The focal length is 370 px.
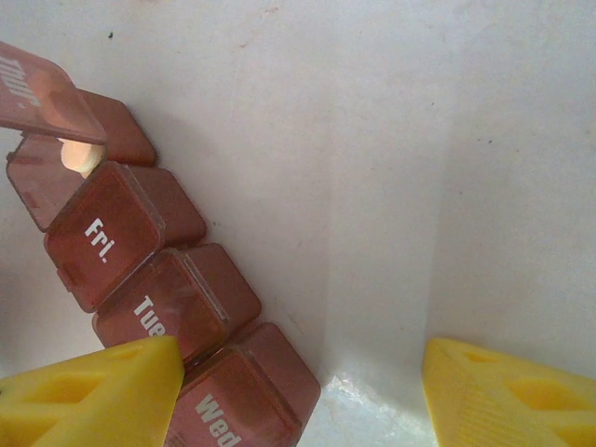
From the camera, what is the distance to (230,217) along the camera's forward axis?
0.107 meters

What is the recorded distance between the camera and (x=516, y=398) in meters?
0.063

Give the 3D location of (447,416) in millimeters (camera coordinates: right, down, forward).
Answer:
(33, 43, 80)

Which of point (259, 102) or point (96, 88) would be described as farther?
point (96, 88)

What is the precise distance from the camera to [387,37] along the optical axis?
88mm

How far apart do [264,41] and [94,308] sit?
0.280 ft

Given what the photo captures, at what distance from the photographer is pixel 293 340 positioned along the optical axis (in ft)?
0.335

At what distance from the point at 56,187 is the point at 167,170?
1.14 inches

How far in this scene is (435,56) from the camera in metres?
0.084

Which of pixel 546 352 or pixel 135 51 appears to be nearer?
pixel 546 352

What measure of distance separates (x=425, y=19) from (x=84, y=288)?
0.358 ft

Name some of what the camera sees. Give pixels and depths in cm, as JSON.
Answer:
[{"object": "pale pill", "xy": [79, 156], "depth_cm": 9.4}, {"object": "containers", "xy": [140, 279], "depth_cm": 9.0}]

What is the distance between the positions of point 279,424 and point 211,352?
0.023 metres

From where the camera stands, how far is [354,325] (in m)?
0.096

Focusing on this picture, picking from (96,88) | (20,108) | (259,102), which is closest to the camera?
(20,108)

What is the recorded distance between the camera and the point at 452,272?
8.7 centimetres

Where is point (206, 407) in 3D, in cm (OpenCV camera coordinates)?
(-2.2, 4.5, 8.8)

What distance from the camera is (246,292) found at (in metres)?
0.102
